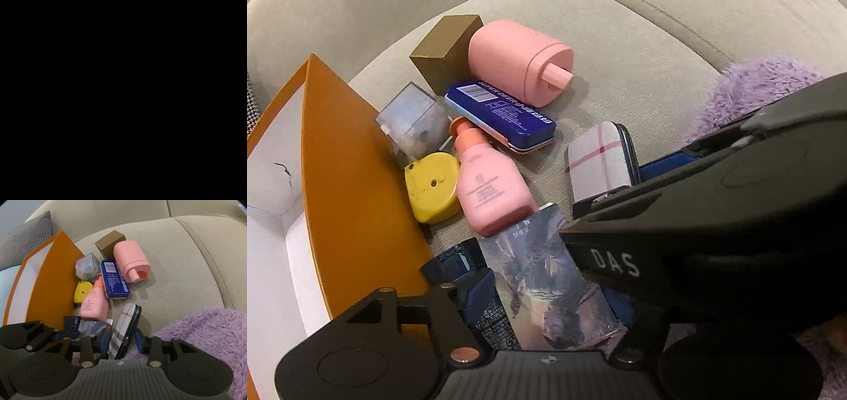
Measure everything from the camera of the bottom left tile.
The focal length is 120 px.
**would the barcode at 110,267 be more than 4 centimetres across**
no

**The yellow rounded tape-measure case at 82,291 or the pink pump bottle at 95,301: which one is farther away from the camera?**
The yellow rounded tape-measure case is the farther one.

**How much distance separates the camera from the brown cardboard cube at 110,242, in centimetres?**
Its depth is about 21.0 centimetres.

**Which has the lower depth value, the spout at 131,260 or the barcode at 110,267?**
The nearer one is the spout.

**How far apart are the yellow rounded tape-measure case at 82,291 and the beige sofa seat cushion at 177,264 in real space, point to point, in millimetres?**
About 209 millimetres apart.

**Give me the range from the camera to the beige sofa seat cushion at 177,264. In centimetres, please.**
Roughly 21.2 centimetres.

